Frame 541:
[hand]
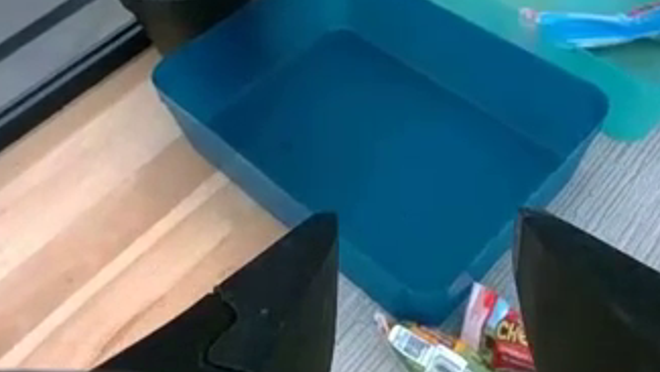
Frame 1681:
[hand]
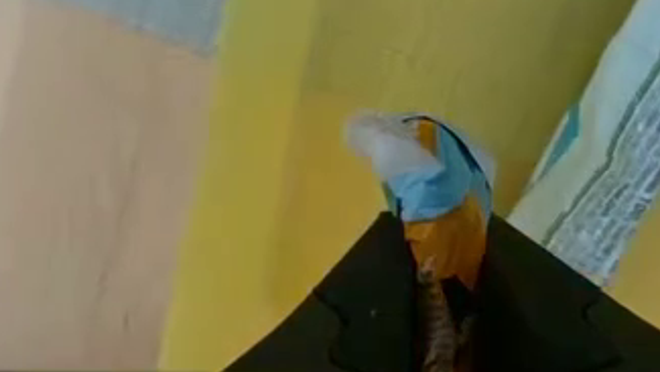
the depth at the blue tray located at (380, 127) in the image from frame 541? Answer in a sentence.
The blue tray located at (380, 127) in the image from frame 541 sits 49.3 cm from the camera.
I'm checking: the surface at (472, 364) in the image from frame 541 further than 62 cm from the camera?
No.
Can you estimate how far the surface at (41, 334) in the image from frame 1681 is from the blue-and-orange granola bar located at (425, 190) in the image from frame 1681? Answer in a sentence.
Taking depth into account, the blue-and-orange granola bar located at (425, 190) in the image from frame 1681 and the surface at (41, 334) in the image from frame 1681 are 19.2 cm apart.
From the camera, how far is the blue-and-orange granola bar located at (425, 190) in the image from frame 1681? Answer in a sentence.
The camera sees the blue-and-orange granola bar located at (425, 190) in the image from frame 1681 at a depth of 9.3 cm.
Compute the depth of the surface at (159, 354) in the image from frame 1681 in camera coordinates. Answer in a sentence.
In camera coordinates, the surface at (159, 354) in the image from frame 1681 has a depth of 23.4 cm.
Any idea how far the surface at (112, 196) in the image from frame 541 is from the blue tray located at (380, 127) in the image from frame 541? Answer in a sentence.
In the real scene, the surface at (112, 196) in the image from frame 541 and the blue tray located at (380, 127) in the image from frame 541 are separated by 20.1 cm, point to point.
